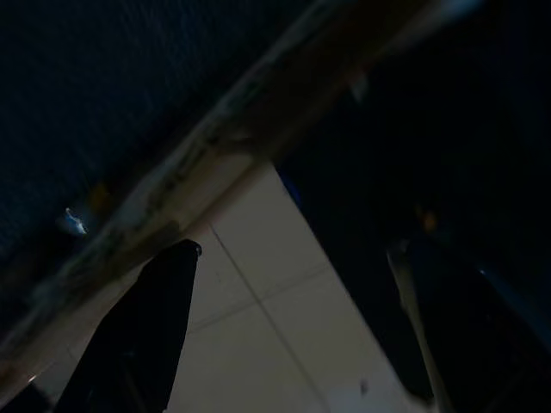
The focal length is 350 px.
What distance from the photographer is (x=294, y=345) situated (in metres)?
0.72

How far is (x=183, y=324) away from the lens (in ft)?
0.29

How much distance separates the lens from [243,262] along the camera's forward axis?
69.8 centimetres

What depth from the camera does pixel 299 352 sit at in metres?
0.72

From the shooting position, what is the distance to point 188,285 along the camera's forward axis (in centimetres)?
9.3

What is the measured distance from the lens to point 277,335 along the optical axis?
2.366 ft

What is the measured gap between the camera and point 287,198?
25.15 inches
